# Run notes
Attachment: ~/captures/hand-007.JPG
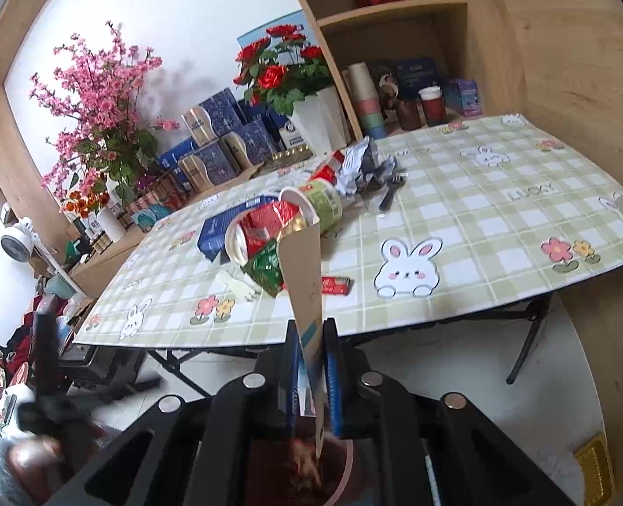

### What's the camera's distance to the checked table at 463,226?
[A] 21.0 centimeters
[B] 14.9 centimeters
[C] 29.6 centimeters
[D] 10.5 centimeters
[C]

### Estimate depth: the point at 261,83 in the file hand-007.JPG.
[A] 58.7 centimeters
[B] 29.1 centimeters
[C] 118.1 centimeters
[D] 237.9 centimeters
[A]

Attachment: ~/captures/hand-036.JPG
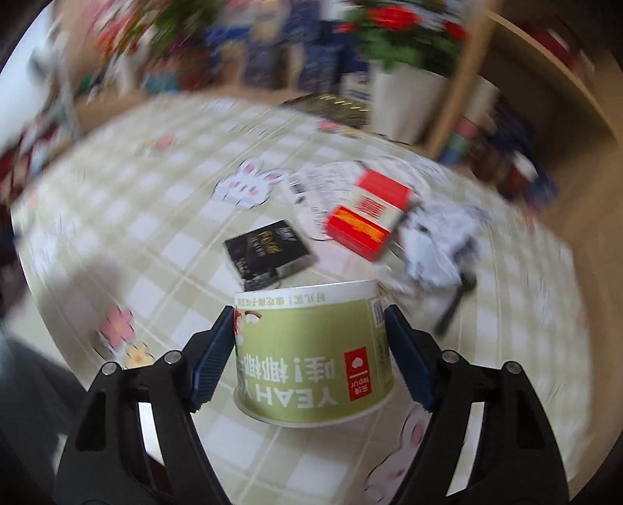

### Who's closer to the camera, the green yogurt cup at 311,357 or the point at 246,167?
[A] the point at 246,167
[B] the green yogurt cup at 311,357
[B]

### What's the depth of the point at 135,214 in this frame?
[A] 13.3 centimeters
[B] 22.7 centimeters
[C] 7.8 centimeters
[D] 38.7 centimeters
[B]

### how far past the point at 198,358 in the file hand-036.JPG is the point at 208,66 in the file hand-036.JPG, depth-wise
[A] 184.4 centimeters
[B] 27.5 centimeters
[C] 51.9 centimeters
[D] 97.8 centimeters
[C]

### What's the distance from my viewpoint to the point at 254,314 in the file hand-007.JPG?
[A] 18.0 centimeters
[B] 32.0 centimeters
[B]

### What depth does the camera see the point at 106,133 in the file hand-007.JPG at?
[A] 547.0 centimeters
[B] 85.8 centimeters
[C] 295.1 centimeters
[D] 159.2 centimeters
[B]

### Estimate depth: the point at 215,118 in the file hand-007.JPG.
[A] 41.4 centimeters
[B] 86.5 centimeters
[B]

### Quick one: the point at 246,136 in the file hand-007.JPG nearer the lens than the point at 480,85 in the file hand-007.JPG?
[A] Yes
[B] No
[B]

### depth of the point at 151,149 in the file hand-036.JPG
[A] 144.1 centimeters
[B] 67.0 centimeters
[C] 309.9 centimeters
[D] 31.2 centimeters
[D]

